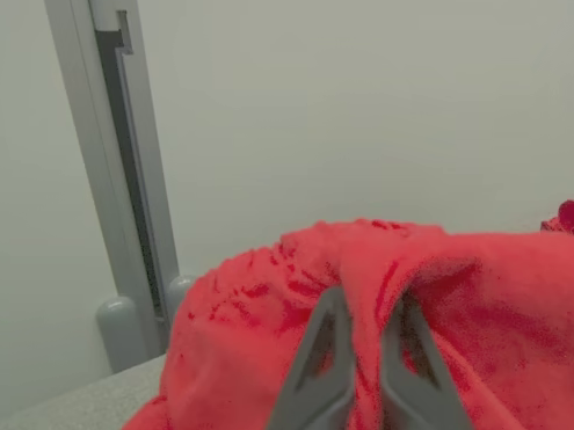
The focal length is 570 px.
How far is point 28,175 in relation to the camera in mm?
509

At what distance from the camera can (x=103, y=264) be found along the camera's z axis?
568 mm

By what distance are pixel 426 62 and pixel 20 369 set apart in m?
0.53

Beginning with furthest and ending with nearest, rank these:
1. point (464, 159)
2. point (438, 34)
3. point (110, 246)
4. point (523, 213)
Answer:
point (523, 213) → point (464, 159) → point (438, 34) → point (110, 246)

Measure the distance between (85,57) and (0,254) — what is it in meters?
0.18

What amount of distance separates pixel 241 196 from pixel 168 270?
0.349ft

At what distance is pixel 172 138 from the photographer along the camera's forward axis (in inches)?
21.78

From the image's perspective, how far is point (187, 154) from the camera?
0.56 meters

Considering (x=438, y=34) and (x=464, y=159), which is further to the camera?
(x=464, y=159)

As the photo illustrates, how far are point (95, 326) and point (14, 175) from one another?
168 mm

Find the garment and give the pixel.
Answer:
[521,377]

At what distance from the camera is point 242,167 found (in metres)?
0.60

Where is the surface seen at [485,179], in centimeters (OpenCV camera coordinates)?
(27.9, -5.2, 77.3)

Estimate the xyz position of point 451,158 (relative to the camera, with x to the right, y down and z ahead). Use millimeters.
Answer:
(216, -75, 726)

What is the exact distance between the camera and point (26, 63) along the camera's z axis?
0.48m

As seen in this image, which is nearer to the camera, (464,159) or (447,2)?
(447,2)

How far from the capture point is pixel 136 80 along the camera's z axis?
519mm

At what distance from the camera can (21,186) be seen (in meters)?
0.51
